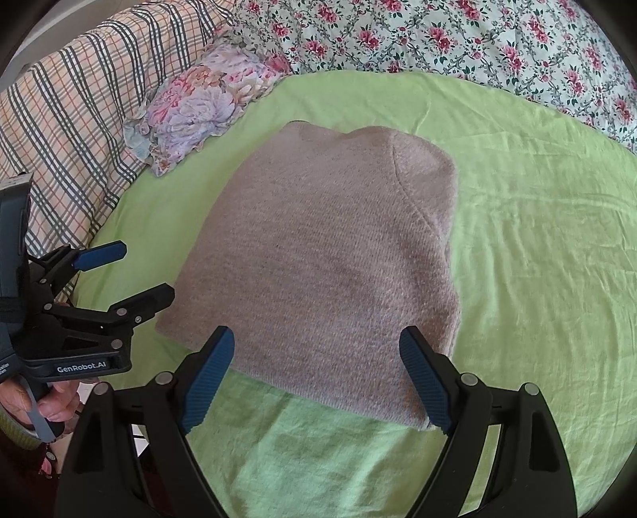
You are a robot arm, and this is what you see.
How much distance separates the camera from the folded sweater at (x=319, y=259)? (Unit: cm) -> Approx. 16.3 cm.
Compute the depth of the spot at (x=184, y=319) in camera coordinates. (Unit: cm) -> Approx. 17.9 cm.
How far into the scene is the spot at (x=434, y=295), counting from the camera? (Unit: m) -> Approx. 0.138 m.
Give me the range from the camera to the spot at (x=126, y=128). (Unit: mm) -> Approx. 410 mm.
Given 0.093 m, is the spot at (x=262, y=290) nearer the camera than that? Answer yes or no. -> No.
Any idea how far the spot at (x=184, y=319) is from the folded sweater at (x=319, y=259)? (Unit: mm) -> Approx. 122 mm.
